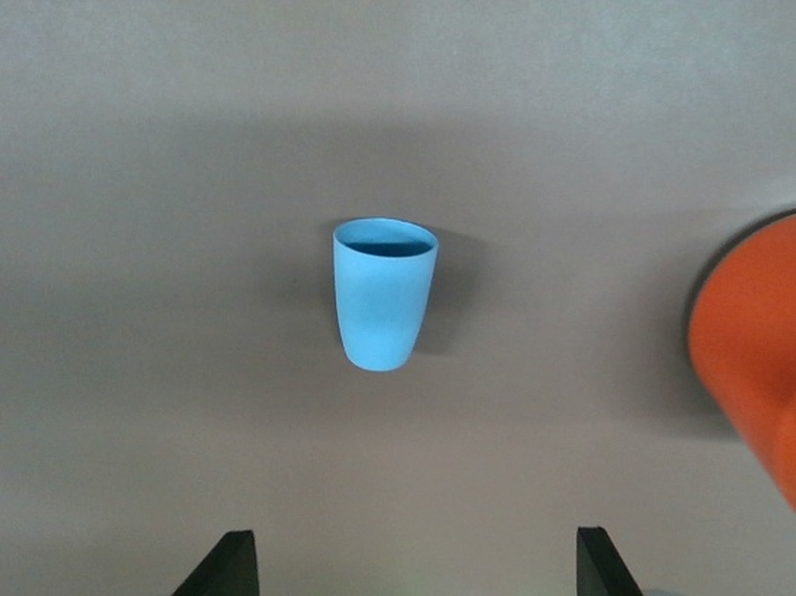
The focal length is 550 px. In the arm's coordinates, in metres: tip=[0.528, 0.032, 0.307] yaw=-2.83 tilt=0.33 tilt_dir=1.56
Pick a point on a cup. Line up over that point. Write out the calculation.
Cup: at (383, 295)
Where the gripper would land: (476, 258)
Error right in the image ≈ -0.063 m
Error up in the image ≈ -0.011 m
Image right, in the arm's axes = (cos(yaw), sin(yaw)) = (cos(-2.83), sin(-2.83)) = (-0.952, -0.307)
Image up, in the arm's axes = (-sin(yaw), cos(yaw)) = (0.307, -0.952)
Move = error right × image right + error up × image up = -0.063 × (-0.952, -0.307) + (-0.011) × (0.307, -0.952) = (0.057, 0.030) m
Goal = tip + move = (0.528, 0.032) + (0.057, 0.030) = (0.585, 0.062) m
Distance to move = √(0.057² + 0.030²) = 0.064 m
Lined up before moving (within 0.02 m)? 0.064 ≥ 0.02, so no
